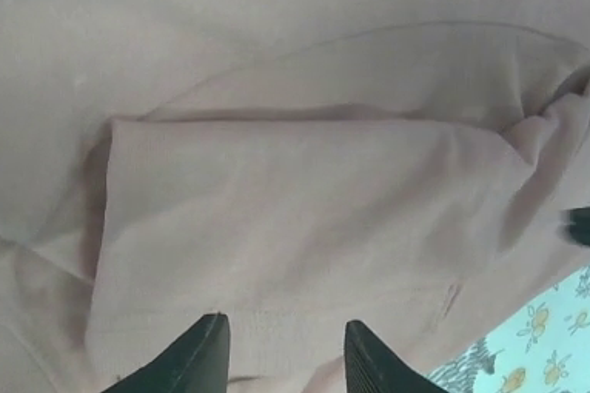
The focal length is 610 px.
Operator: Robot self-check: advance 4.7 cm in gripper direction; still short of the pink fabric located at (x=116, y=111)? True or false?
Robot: True
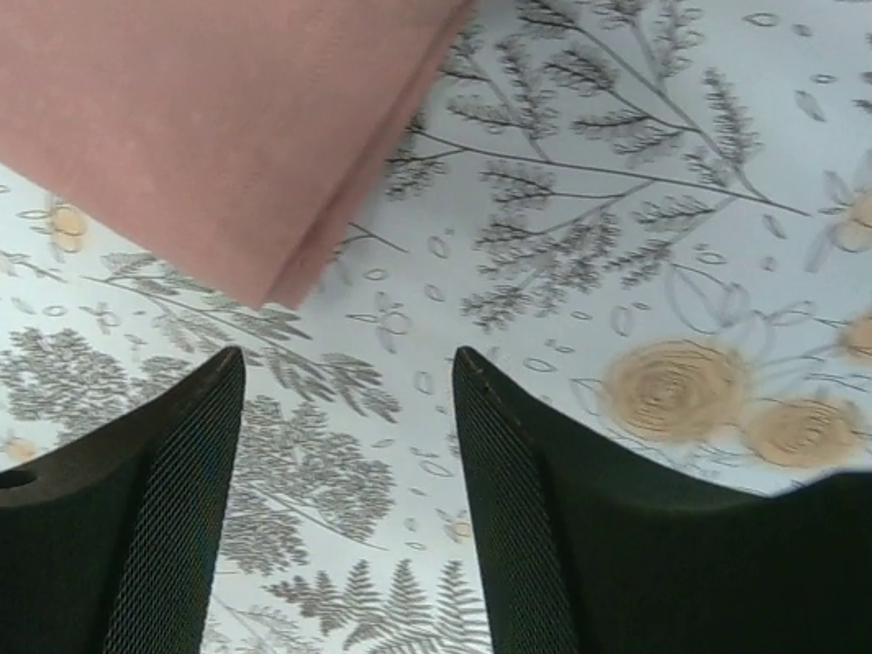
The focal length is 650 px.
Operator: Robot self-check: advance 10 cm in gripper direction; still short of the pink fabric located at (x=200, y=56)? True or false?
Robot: False
